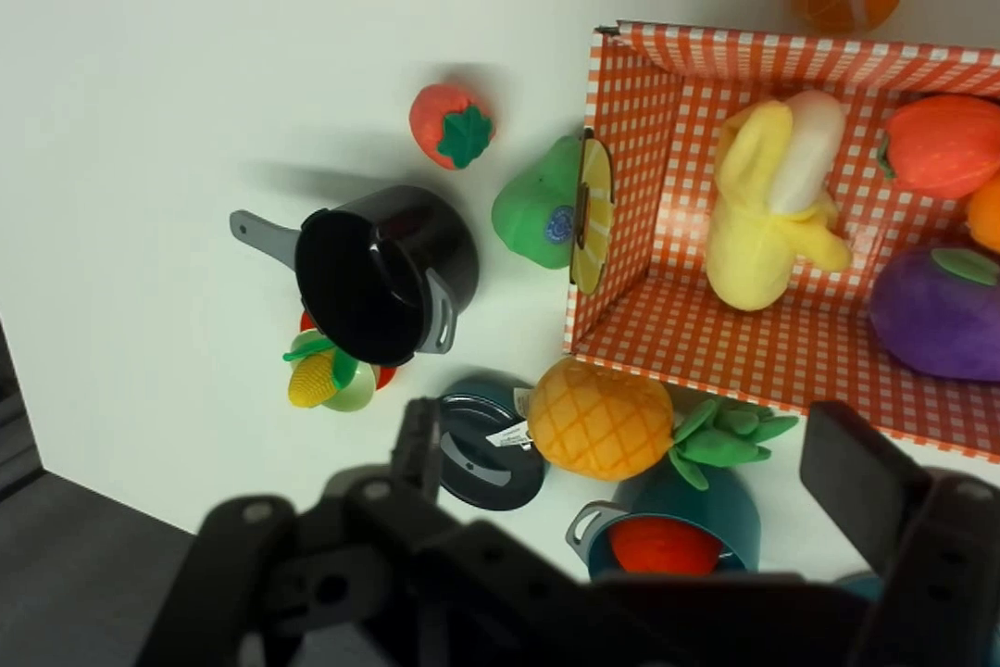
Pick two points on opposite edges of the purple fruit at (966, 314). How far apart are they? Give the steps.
Physical span: about 6.8 cm
Opposite edges: (963, 380), (971, 248)
Span in pixels = sqrt((971 - 963)^2 + (380 - 248)^2) = 132 px
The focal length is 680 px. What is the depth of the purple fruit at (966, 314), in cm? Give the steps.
Distance = focal length * physical span / span in pixels = 680 * 6.8 / 132 = 35.0 cm
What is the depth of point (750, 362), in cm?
38.5
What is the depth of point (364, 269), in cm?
53.9
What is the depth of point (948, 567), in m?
0.089
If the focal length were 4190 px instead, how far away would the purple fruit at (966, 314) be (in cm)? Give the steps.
Distance = focal length * physical span / span in pixels = 4190 * 6.8 / 132 = 215.8 cm
